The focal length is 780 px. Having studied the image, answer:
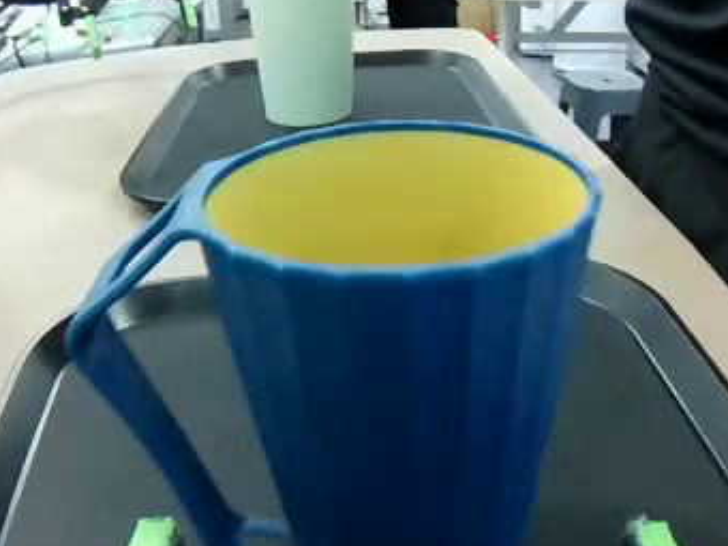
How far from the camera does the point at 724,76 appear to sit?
380mm

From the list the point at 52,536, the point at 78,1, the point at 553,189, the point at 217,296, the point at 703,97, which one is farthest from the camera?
the point at 78,1

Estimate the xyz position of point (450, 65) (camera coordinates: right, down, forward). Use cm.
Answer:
(8.0, -19.5, 70.7)

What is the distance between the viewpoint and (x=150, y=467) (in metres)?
0.254

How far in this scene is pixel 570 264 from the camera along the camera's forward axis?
0.129m

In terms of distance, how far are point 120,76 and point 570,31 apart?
101.2 centimetres

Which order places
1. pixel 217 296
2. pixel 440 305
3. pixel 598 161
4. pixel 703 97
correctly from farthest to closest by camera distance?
pixel 598 161 > pixel 703 97 > pixel 217 296 > pixel 440 305

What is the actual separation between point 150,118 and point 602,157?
1.198ft

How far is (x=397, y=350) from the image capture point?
123 millimetres

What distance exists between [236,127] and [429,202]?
0.416 meters

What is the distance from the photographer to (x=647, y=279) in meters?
0.358

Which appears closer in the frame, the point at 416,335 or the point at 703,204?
the point at 416,335

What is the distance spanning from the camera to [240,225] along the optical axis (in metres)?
0.164

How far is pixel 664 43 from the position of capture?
1.393 ft

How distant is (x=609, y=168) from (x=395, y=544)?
1.258 feet

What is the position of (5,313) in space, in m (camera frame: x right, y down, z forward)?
(-0.179, 0.018, 0.358)

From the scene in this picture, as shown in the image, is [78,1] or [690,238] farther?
[78,1]

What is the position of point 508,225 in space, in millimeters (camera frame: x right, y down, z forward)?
(33, -11, 177)

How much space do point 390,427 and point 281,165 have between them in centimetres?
7.1

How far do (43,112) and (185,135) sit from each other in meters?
0.209

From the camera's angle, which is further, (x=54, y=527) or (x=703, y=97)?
(x=703, y=97)

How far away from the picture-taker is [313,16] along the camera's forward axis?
523 mm

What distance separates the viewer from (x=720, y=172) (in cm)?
39.8
